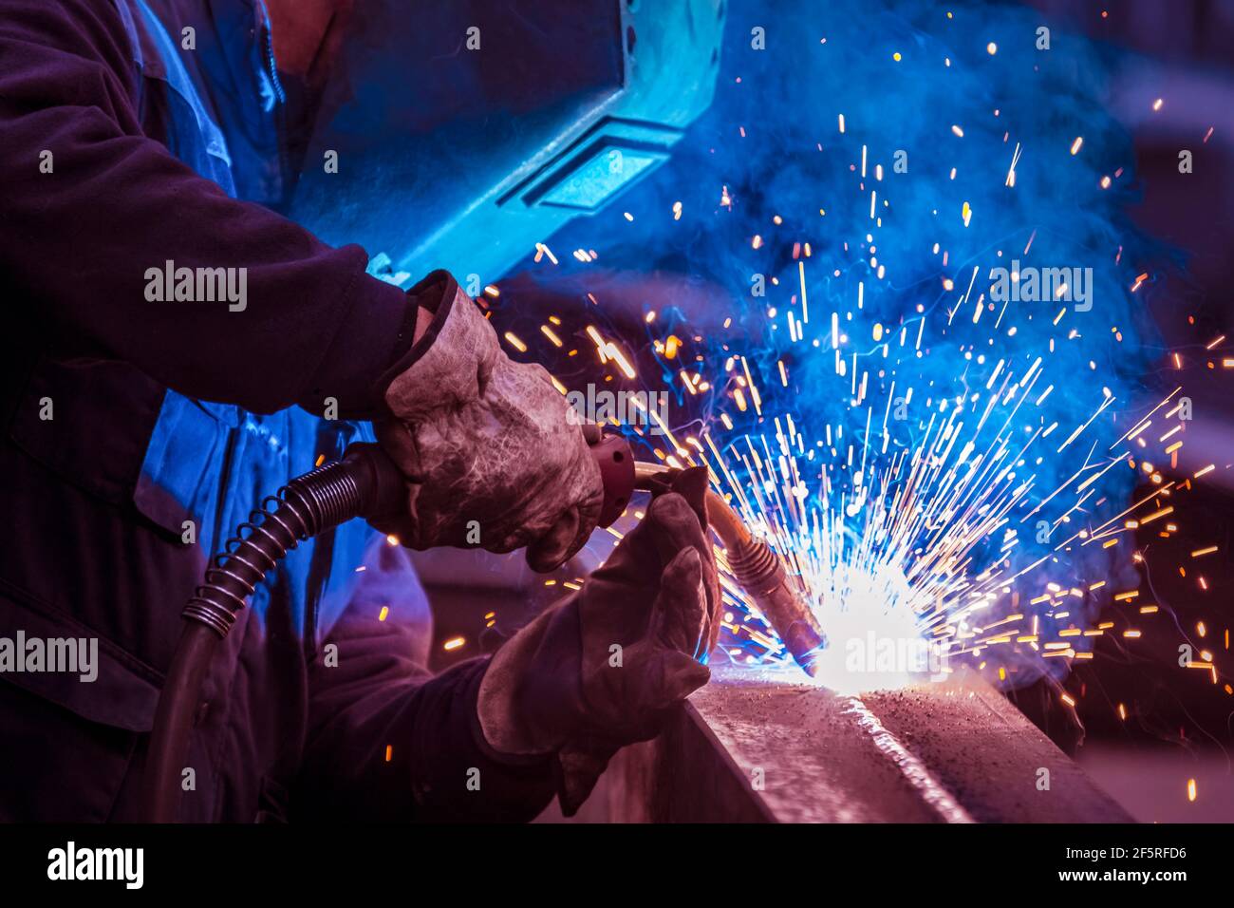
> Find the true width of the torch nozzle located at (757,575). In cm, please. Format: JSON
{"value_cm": 3.0}
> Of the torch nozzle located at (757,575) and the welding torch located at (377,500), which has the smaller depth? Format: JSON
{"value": "welding torch"}
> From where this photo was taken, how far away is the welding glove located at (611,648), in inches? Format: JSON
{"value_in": 40.1}
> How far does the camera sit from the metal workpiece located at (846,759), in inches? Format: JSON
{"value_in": 38.6}
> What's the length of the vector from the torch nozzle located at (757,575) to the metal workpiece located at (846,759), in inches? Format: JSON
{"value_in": 5.6}
